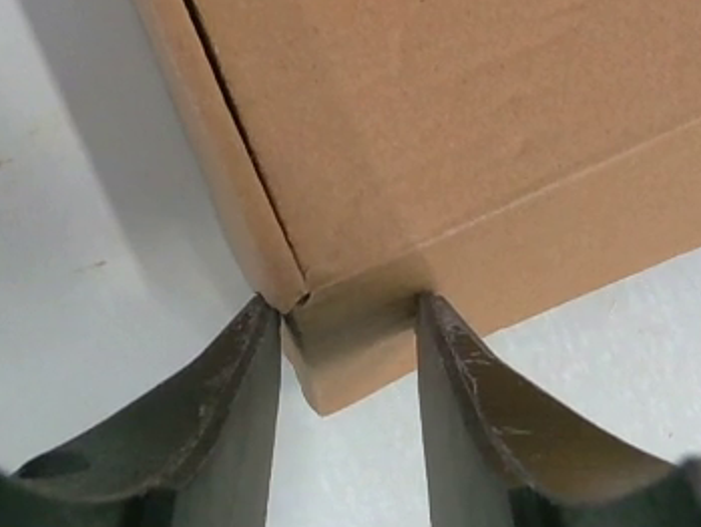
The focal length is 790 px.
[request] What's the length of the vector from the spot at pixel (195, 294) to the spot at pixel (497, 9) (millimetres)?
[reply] The distance is about 88 mm.
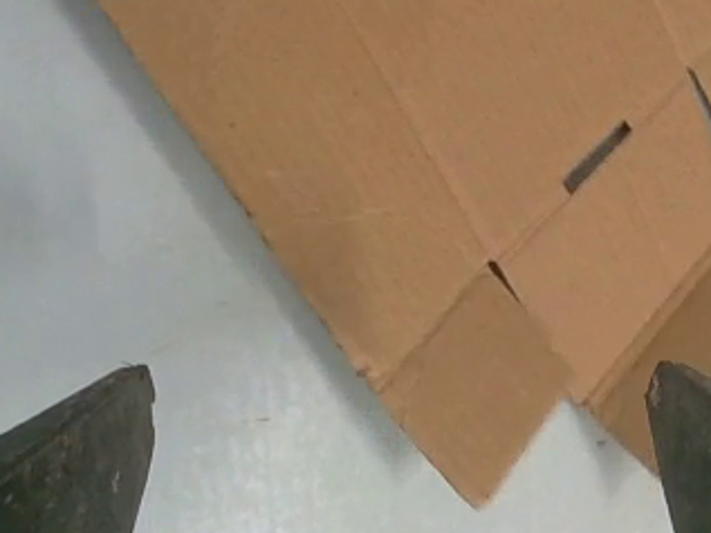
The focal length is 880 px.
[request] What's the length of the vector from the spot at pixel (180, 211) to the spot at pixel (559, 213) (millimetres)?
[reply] The distance is about 99 mm.
